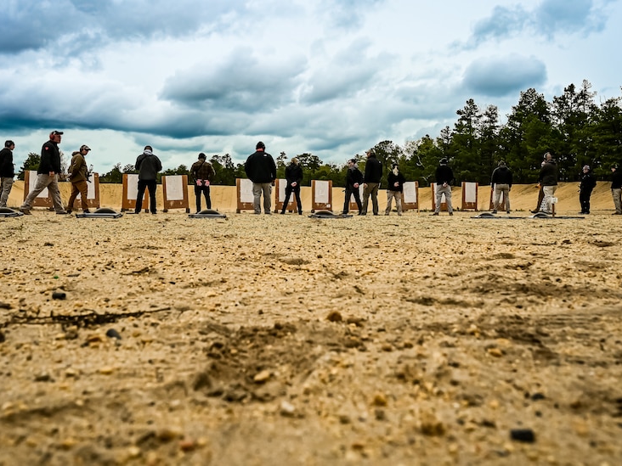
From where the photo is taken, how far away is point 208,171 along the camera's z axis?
14511 millimetres

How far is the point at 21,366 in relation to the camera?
2.35 m

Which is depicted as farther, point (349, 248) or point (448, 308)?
point (349, 248)

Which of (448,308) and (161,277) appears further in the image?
(161,277)

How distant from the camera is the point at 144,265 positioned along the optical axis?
4.88 m

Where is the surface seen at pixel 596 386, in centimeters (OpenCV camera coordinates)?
(131, 71, 213)

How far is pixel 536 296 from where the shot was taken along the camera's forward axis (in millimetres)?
3621

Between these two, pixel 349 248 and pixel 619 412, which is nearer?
pixel 619 412

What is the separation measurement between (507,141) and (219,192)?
30.4m

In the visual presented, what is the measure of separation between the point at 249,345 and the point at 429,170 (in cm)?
5345

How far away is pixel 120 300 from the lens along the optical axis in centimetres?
354

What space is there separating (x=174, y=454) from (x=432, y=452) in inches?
36.9

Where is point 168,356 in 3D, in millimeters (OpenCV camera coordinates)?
(-780, 680, 2488)

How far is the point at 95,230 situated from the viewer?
26.7ft

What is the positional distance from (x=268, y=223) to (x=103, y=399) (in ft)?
27.7

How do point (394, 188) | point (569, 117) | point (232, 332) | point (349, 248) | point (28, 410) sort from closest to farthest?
1. point (28, 410)
2. point (232, 332)
3. point (349, 248)
4. point (394, 188)
5. point (569, 117)

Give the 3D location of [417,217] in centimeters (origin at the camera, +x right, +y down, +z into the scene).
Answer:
(330, -47, 1422)

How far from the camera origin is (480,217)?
13.7 metres

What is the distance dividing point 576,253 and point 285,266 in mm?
3604

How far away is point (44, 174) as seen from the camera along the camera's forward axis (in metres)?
11.7

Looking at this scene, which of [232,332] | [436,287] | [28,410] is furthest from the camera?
[436,287]

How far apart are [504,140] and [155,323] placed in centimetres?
5136

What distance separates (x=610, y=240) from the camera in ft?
22.8
